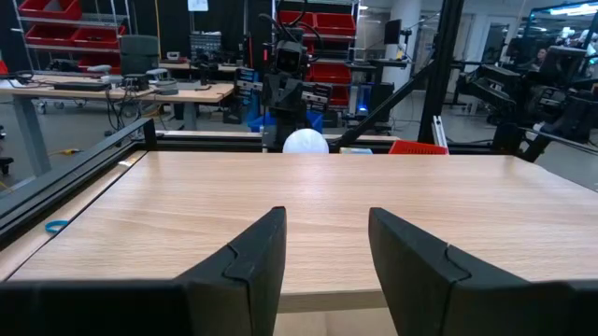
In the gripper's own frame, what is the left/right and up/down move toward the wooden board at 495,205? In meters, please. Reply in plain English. Shift 0.144 m right and 0.052 m down.
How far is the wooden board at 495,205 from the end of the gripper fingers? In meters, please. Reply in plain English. That's about 0.194 m.
